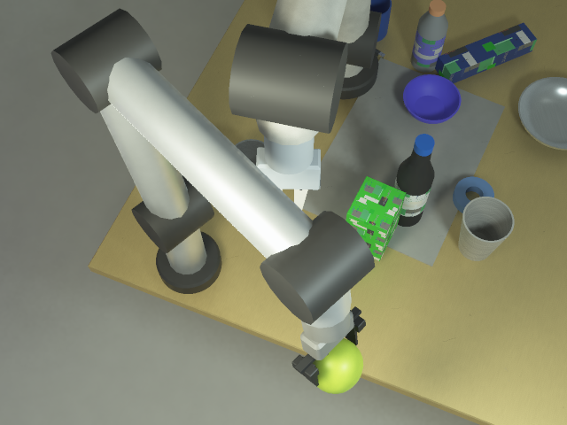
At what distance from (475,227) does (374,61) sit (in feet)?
1.270

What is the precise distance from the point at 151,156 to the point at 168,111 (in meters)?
0.164

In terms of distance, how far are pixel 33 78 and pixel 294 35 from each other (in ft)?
5.933

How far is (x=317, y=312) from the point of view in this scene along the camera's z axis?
74.7 centimetres

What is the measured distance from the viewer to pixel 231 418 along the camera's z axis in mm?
1897

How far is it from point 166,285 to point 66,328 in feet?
2.858

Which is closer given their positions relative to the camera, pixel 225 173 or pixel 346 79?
pixel 225 173

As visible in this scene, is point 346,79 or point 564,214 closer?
point 564,214

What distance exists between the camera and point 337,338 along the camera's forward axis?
0.842 m

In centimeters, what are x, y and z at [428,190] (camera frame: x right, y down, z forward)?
(23.8, -3.6, 121.0)

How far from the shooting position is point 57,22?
98.85 inches

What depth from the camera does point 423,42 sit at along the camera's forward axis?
140.0cm

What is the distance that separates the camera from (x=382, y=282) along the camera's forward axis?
4.147 feet

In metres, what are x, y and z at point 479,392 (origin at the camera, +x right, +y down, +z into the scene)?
(0.314, 0.289, 1.174)

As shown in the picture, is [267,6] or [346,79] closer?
[346,79]

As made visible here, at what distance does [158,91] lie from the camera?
0.806 m

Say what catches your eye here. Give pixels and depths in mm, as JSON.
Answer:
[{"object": "box", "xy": [376, 214], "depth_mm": 1183}, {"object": "bowl", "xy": [431, 98], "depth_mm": 1431}, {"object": "bottle", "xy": [415, 180], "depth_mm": 1174}]

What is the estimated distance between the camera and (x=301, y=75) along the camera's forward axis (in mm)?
781
